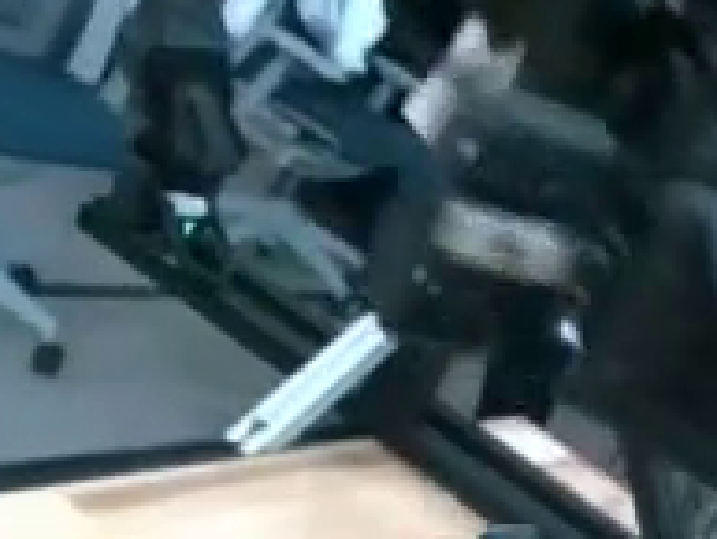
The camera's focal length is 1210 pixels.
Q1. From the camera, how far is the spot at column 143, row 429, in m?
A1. 2.65 m

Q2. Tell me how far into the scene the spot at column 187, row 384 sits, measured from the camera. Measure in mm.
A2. 2944 mm

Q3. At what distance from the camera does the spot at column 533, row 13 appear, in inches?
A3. 12 in

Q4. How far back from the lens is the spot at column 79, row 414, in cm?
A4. 260 cm

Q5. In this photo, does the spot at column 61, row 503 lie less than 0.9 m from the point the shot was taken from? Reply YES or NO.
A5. YES

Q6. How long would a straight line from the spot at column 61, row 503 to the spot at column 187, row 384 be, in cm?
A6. 240 cm

